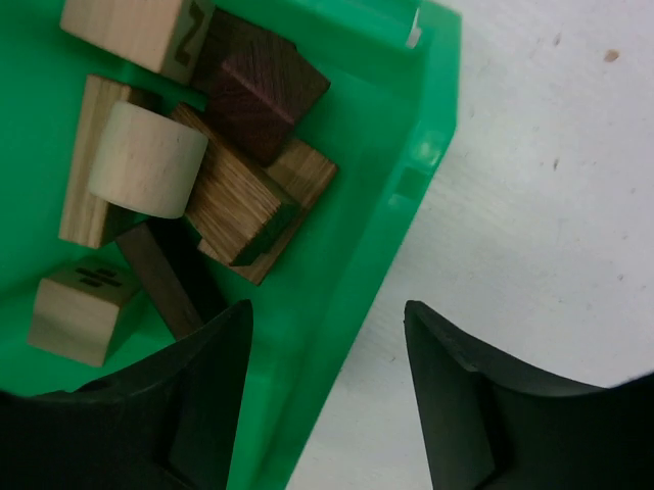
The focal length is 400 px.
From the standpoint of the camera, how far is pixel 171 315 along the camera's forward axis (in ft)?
0.513

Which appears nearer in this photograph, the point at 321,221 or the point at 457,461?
the point at 457,461

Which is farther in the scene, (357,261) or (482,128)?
(482,128)

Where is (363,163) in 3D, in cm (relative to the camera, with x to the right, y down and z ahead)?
(1.2, -3.7, 16.9)

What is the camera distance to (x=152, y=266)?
0.151 metres

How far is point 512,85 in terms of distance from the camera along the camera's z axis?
0.163 m

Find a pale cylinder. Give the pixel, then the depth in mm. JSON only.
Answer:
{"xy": [142, 157], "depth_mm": 117}

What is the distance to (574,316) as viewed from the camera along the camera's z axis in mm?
192

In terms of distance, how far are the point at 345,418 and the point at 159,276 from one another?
0.116 metres

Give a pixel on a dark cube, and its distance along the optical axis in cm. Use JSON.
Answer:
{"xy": [266, 87], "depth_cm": 13.4}

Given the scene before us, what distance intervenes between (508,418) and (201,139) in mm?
112

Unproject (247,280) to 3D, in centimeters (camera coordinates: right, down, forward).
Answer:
(-3.7, 1.2, 16.8)

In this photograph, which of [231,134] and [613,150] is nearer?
[231,134]

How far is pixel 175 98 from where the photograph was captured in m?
0.159

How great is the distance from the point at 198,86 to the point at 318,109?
4.6cm

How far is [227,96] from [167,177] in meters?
0.036

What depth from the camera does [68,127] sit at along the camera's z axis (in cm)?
15.4

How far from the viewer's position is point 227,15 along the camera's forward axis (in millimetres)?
142

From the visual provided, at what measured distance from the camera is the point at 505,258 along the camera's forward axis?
183 mm
